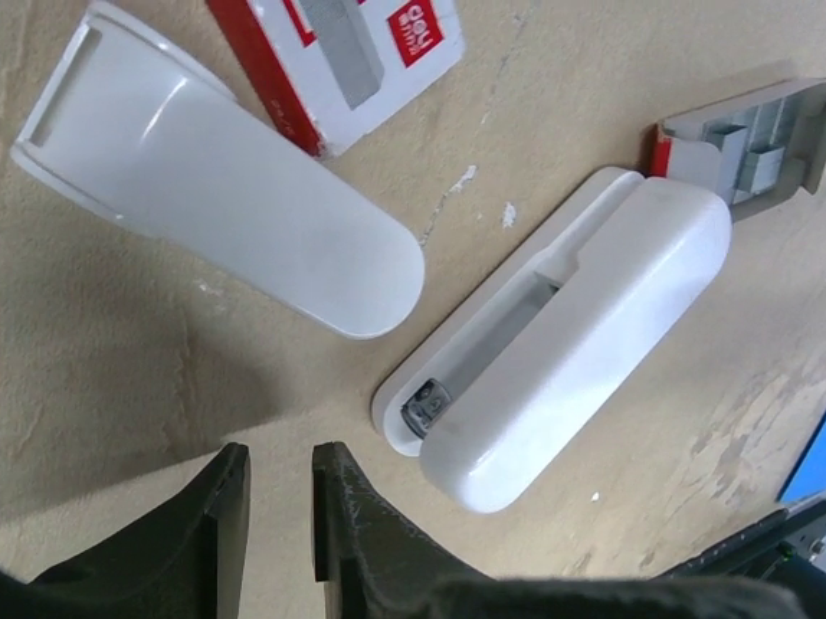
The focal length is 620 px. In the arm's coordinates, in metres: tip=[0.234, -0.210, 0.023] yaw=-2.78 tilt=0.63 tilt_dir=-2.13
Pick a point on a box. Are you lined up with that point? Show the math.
Box: pixel (340, 58)
Spot straight below the gripper: (263, 426)
Gap right in the picture ≈ 0.009 m
Gap up in the picture ≈ 0.086 m
Picture right, in the arm's axes = (cos(yaw), sin(yaw)) = (cos(-2.78), sin(-2.78)) = (-0.935, -0.354)
Picture up, in the arm's axes = (-sin(yaw), cos(yaw)) = (0.354, -0.935)
Move = gap right × picture right + gap up × picture up = 0.009 × (-0.935, -0.354) + 0.086 × (0.354, -0.935) = (0.022, -0.084) m
Goal = tip + move = (0.234, -0.210) + (0.022, -0.084) = (0.256, -0.294) m
Distance to move = √(0.022² + (-0.084)²) = 0.087 m
Lined up (within 0.02 m)? 0.087 ≥ 0.02, so no
